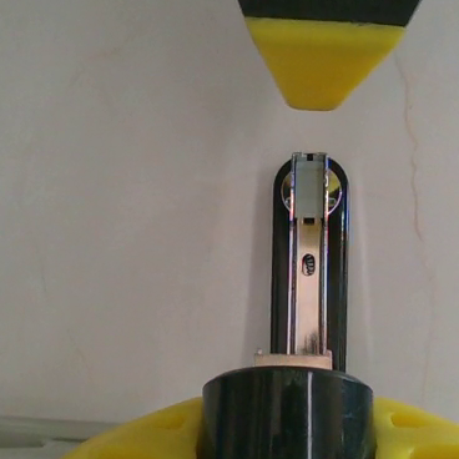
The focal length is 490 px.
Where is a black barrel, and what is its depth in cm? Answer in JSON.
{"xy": [288, 439], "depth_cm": 6.5}
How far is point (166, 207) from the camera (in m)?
0.250
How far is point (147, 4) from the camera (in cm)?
26.1
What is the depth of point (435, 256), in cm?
23.8
